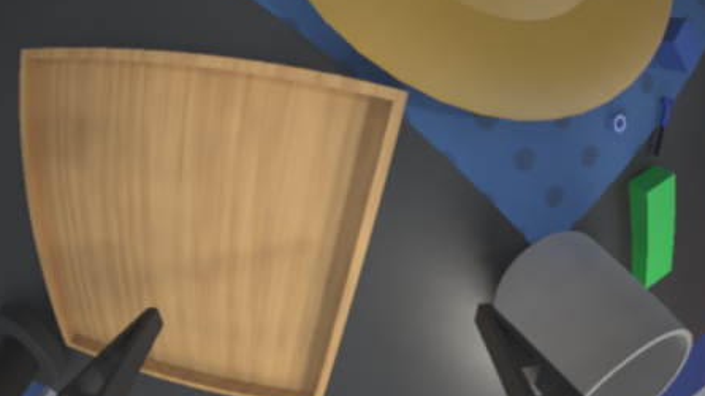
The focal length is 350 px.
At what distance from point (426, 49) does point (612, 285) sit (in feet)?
0.47

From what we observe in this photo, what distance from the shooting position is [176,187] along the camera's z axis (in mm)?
166

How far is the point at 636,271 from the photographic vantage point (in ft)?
0.66

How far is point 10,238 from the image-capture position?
0.575 feet

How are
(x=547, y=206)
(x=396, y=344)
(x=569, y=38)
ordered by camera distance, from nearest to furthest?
(x=569, y=38), (x=547, y=206), (x=396, y=344)

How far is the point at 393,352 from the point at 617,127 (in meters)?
0.20

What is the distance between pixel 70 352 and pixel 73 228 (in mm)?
146

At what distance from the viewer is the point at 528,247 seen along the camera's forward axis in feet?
0.63

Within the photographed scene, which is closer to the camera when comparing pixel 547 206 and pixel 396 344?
pixel 547 206

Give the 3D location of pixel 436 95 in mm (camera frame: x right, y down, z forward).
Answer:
(35, -43, 141)

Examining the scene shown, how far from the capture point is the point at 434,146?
0.17 meters

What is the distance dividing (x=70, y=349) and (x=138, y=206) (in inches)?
7.34

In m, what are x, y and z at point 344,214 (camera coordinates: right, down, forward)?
(-0.004, 0.008, 0.176)

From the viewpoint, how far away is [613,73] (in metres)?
0.14

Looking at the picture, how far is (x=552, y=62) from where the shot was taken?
0.465 ft

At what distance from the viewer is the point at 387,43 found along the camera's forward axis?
0.13 m

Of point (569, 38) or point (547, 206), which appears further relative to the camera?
point (547, 206)
